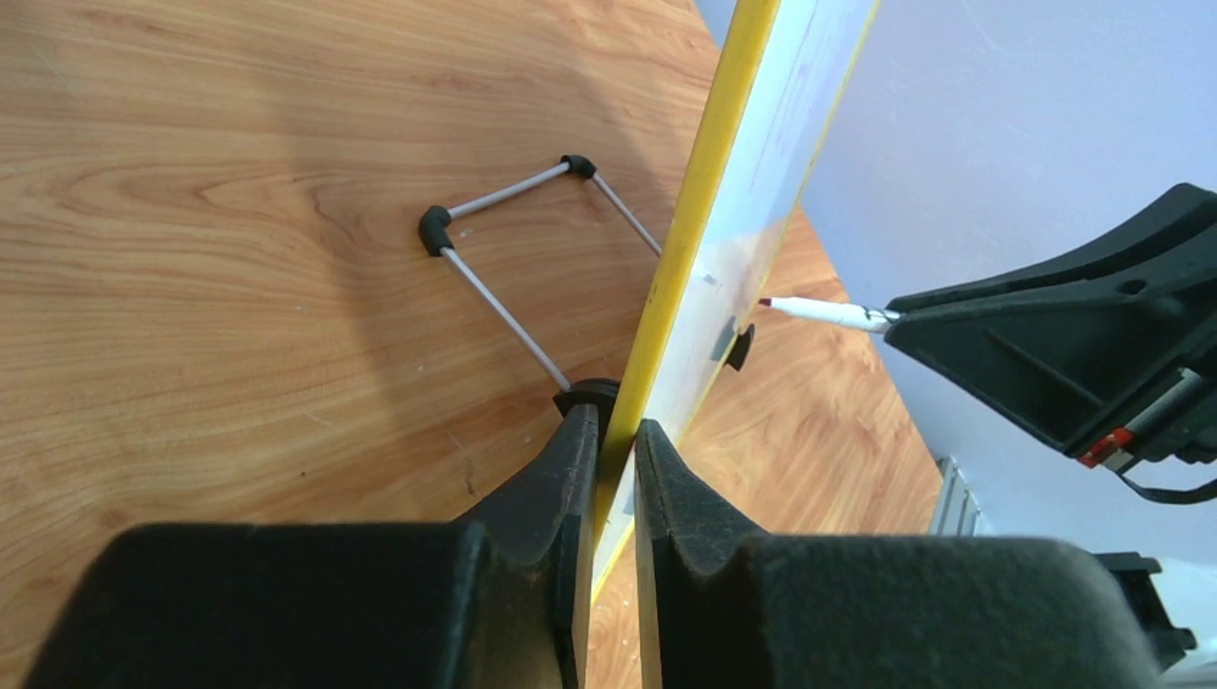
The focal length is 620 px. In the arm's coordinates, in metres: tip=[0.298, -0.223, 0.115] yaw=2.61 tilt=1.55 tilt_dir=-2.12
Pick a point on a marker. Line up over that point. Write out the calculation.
Marker: at (856, 316)
Going straight down, the gripper lands at: (616, 427)
Gap right in the image ≈ 0.109 m
Gap up in the image ≈ 0.089 m
Image right, in the arm's axes = (cos(yaw), sin(yaw)) = (cos(2.61), sin(2.61)) = (-0.862, 0.507)
Image up, in the arm's axes = (-sin(yaw), cos(yaw)) = (-0.507, -0.862)
Move = gap right × image right + gap up × image up = 0.109 × (-0.862, 0.507) + 0.089 × (-0.507, -0.862) = (-0.139, -0.021) m
New position = tip + move = (0.298, -0.223) + (-0.139, -0.021) = (0.159, -0.244) m
Length of the move = √((-0.139)² + (-0.021)²) = 0.141 m
Lined up to begin with (within 0.02 m)? 0.141 ≥ 0.02, so no
